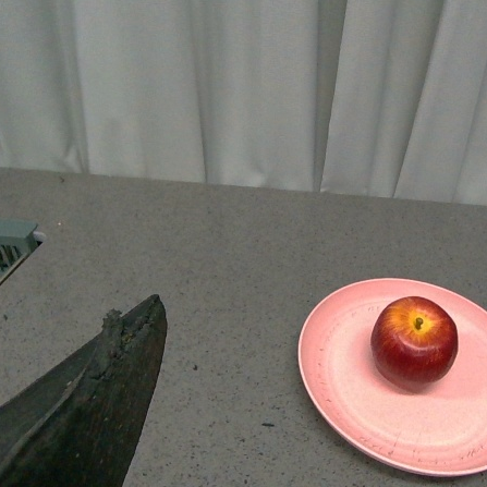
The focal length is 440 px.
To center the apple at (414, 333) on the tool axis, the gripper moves 0.089 m right and 0.205 m down.
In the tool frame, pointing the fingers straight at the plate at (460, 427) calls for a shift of 0.129 m right and 0.275 m down.
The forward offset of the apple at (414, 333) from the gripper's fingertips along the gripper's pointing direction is 0.210 m.
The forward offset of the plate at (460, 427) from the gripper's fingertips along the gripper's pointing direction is 0.166 m.
